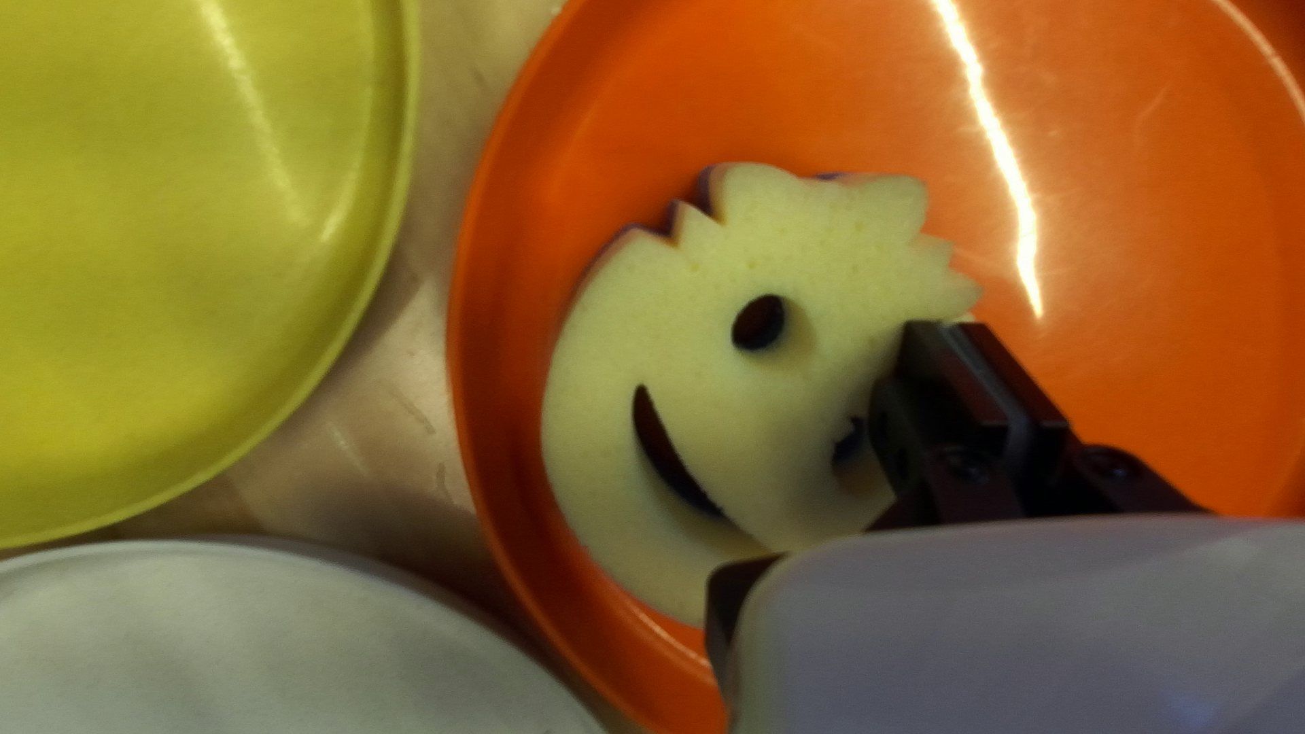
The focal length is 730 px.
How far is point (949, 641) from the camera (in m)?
0.07
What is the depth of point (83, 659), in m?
0.20
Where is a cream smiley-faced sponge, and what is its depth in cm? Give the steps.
Position in the image: (802, 408)
Opposite edges: (647, 603), (827, 176)
Size in the image = √((827 − 647)² + (603 − 176)²) = 463 px
Physical size ≈ 10.0 cm
Distance = focal length × physical size / size in the image = 730 × 10.0 / 463 = 15.8 cm
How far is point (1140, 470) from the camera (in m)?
0.11
